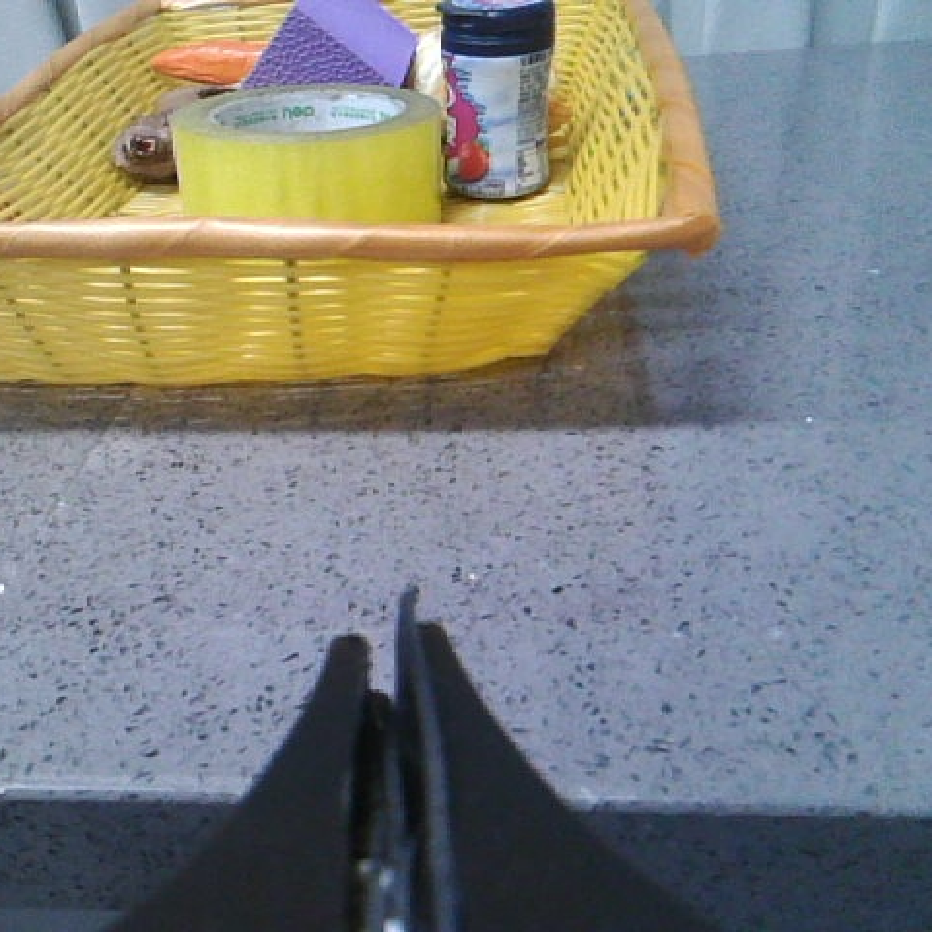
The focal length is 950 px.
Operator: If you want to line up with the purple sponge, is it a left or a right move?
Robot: Left
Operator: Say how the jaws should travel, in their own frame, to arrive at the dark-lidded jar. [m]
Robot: Right 0.046 m; up 0.067 m; forward 0.333 m
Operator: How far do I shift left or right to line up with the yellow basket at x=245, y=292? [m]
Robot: Left 0.040 m
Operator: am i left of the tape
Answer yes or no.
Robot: No
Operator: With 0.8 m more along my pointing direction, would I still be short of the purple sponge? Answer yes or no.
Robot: No
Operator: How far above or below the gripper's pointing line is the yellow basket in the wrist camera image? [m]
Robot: Up 0.016 m
